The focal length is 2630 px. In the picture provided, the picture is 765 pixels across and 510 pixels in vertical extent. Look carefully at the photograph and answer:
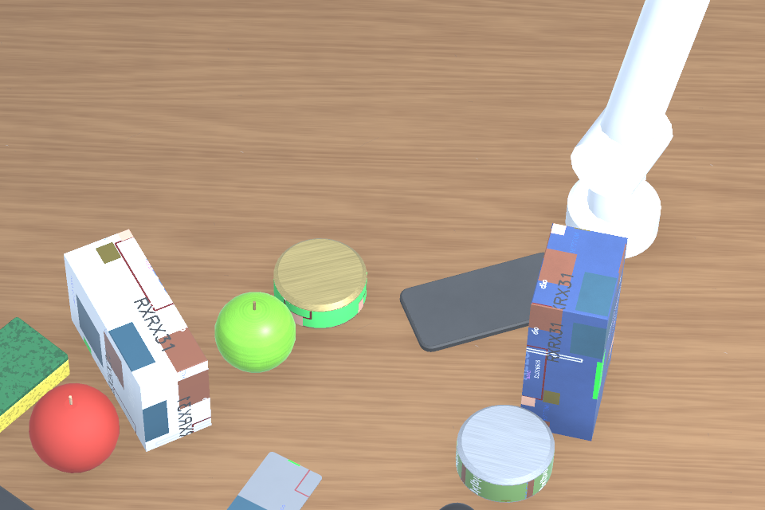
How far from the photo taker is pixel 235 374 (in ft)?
7.728

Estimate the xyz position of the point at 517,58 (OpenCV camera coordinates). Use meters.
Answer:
(0.134, -0.195, 2.607)

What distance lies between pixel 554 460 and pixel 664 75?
0.350m

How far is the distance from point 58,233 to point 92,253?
0.483 feet

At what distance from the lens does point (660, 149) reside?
237.7 centimetres

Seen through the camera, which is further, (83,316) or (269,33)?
(269,33)

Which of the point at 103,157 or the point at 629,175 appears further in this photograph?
the point at 103,157

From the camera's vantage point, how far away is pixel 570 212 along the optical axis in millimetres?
2440

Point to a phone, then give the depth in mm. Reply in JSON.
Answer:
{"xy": [472, 304], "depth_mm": 2401}

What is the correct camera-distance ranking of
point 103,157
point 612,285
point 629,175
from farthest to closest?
point 103,157 > point 629,175 > point 612,285

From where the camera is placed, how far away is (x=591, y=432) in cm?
230.5

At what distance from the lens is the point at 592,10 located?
265.1cm

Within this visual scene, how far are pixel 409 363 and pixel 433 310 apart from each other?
5.9 cm

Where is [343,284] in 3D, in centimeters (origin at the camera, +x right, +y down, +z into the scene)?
(-3.6, 2.6, 237.8)

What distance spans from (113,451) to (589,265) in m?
0.450

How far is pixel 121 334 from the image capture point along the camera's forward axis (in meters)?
2.261

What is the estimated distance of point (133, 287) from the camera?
90.30 inches

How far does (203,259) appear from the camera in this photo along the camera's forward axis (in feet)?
8.002
